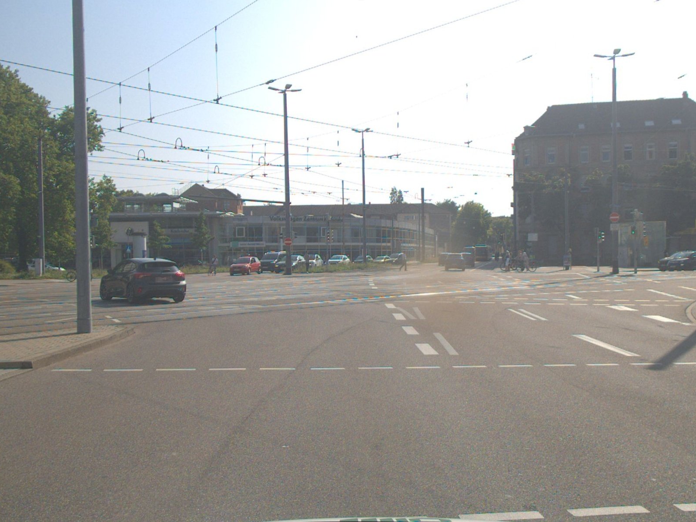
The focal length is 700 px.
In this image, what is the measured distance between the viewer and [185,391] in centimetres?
807

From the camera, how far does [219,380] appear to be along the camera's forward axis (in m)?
8.79

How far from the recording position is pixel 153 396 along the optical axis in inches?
305

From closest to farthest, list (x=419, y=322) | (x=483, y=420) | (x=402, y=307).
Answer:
(x=483, y=420)
(x=419, y=322)
(x=402, y=307)

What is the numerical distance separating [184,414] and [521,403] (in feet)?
11.5

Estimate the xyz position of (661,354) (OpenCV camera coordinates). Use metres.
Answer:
(5.12, 1.46, 11.40)

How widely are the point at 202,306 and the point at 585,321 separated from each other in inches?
433

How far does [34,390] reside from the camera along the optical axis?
26.3 ft

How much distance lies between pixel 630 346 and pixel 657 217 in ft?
239

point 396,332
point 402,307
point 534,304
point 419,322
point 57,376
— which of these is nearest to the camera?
point 57,376

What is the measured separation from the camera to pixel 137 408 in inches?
282

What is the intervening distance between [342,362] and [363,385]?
6.30 feet

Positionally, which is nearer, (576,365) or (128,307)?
(576,365)

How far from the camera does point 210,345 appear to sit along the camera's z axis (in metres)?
12.3

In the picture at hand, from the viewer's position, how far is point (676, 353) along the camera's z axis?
11.7 meters

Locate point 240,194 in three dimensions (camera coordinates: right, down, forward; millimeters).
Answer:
(-8473, -5047, 55620)

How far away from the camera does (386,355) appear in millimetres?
11337

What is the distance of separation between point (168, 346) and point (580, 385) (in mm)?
6795

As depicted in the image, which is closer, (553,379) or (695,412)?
(695,412)

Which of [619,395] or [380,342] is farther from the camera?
[380,342]

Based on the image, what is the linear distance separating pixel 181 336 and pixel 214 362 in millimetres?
3359

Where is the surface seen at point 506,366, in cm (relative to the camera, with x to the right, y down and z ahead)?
(230, 145, 1016)

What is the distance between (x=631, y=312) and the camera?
18.9 metres
